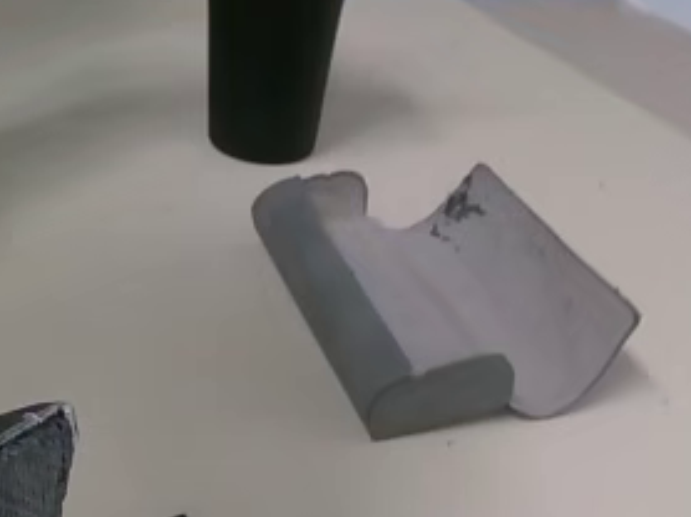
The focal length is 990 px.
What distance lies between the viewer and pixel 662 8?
90.6 cm

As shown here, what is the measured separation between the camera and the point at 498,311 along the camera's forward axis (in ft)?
1.435

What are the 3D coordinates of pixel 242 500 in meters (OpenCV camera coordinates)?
(-0.034, 0.081, 0.318)

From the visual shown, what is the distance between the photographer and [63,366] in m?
0.369

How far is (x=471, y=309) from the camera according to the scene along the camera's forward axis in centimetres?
43.7

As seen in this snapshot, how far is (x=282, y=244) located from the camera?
0.433 metres

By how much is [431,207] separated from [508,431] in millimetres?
184

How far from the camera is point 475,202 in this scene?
1.589ft

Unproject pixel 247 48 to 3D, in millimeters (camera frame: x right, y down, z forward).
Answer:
(-50, -106, 513)

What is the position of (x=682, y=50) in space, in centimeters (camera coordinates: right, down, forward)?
(29.4, -17.9, 87.8)

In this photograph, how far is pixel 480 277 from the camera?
18.22 inches

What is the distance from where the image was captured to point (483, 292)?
452mm

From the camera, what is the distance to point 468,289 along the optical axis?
0.453 metres
